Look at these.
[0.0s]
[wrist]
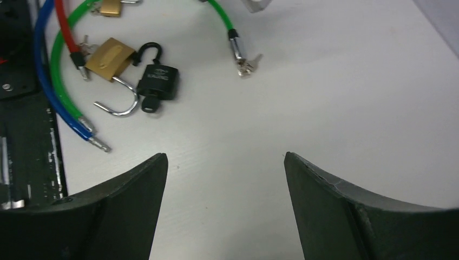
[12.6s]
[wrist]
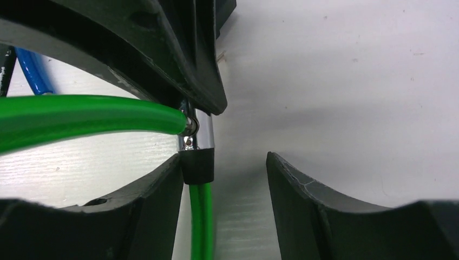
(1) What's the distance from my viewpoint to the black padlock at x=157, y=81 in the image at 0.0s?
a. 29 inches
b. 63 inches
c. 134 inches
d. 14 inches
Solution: d
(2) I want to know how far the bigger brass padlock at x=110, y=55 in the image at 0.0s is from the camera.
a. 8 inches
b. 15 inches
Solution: b
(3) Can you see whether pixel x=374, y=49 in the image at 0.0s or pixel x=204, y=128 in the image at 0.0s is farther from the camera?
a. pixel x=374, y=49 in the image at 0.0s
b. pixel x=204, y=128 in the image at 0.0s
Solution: a
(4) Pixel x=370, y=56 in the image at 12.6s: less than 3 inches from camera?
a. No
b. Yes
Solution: a
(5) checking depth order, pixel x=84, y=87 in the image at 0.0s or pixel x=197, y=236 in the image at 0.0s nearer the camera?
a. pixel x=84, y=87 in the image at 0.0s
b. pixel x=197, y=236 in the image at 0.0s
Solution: b
